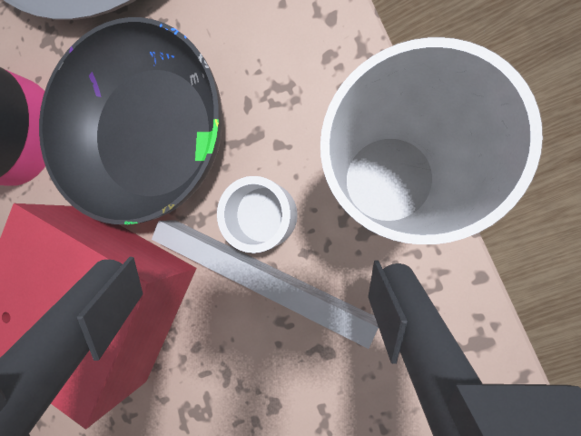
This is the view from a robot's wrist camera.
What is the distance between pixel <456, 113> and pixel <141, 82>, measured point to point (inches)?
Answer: 5.8 inches.
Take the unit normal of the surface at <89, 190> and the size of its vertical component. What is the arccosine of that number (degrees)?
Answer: 55 degrees.
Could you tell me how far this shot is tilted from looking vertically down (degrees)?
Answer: 12 degrees.
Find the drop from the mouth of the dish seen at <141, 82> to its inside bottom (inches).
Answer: 0.8 inches.
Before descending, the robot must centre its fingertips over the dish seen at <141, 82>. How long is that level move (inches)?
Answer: 3.7 inches.
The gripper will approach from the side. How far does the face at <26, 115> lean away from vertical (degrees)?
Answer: 2 degrees.
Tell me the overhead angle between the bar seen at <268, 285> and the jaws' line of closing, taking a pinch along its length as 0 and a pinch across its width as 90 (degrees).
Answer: 22 degrees.
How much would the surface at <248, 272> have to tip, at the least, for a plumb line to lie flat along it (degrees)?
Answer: 90 degrees.
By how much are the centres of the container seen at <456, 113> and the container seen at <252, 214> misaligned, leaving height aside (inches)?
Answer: 2.3 inches.
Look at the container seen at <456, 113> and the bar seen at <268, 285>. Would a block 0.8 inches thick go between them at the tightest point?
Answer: Yes.
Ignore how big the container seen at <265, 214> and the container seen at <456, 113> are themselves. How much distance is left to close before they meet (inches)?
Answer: 0.8 inches.
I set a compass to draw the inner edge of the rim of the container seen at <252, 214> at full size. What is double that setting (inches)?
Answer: 1.0 inches.
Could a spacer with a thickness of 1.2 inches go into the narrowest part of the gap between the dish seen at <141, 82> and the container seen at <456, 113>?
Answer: Yes.
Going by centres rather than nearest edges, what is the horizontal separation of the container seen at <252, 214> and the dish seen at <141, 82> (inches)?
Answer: 2.9 inches.
